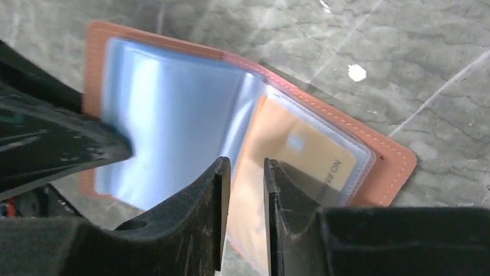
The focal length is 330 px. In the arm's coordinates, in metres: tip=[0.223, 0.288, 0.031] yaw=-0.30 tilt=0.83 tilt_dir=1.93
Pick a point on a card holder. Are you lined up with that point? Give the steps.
Card holder: at (199, 105)
Going straight down, the gripper lands at: (272, 152)
Error right in the picture ≈ -0.028 m
Error up in the picture ≈ 0.025 m
Picture right, in the arm's axes = (cos(yaw), sin(yaw)) = (cos(-0.30), sin(-0.30)) = (0.955, -0.296)
Picture up, in the arm's axes = (-sin(yaw), cos(yaw)) = (0.296, 0.955)
Move = error right × picture right + error up × picture up = -0.028 × (0.955, -0.296) + 0.025 × (0.296, 0.955) = (-0.019, 0.032) m
Goal = tip + move = (0.223, 0.288) + (-0.019, 0.032) = (0.204, 0.320) m
Length of the move = √((-0.019)² + 0.032²) = 0.037 m
Lined up (within 0.02 m)? 0.037 ≥ 0.02, so no
